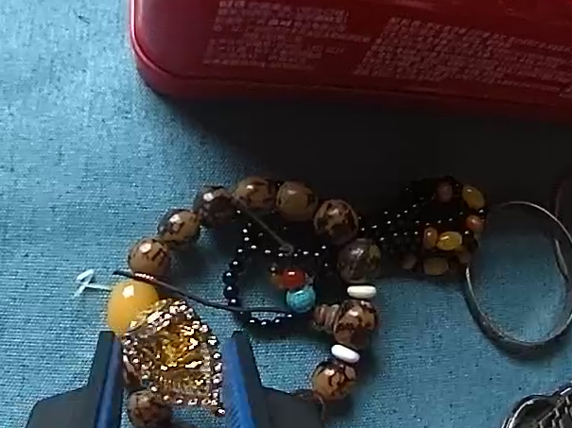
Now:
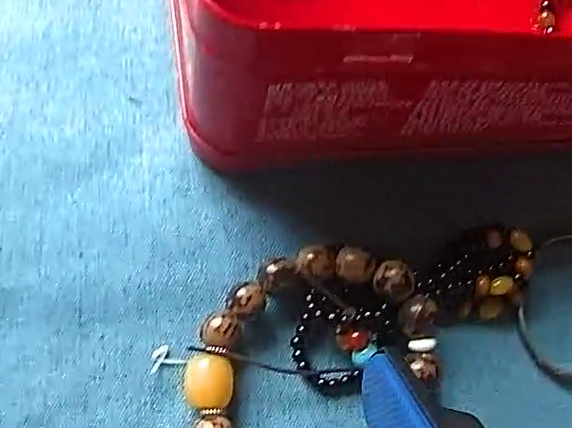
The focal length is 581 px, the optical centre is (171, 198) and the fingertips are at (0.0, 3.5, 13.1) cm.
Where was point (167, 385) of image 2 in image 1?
[90, 312]
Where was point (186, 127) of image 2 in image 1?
[133, 47]
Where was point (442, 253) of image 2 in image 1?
[390, 201]
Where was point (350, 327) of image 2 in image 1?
[286, 265]
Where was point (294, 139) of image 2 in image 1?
[243, 65]
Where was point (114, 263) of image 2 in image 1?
[45, 180]
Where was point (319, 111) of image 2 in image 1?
[271, 37]
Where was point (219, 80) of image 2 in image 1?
out of view
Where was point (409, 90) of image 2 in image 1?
[368, 24]
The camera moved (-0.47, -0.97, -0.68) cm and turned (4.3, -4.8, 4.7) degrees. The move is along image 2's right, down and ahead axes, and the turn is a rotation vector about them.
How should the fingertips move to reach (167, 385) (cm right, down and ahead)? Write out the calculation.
Same point in image 1: (90, 312)
Lens distortion: too large to triangulate
Depth by eye ≈ 15.3 cm
Right of the camera ≈ -0.1 cm
Down from the camera ≈ 5.1 cm
Offset = (right, down, depth) − fingertips = (-0.1, 5.1, 15.3) − (0.0, 3.5, 13.1) = (-0.1, 1.6, 2.2) cm
If I closed now, would that point be between the fingertips? no
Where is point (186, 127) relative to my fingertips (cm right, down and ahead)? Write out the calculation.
Same point in image 1: (133, 47)
Lens distortion: too large to triangulate
Depth by eye ≈ 17.4 cm
Right of the camera = (x − centre x) × depth ÷ focal length = (186 − 171) × 17.4 ÷ 581 = 0.4 cm
Down from the camera = (y − centre y) × depth ÷ focal length = (127 − 198) × 17.4 ÷ 581 = -2.1 cm
Offset = (right, down, depth) − fingertips = (0.4, -2.1, 17.4) − (0.0, 3.5, 13.1) = (0.4, -5.6, 4.3) cm
If I closed now, would that point be between the fingertips? no
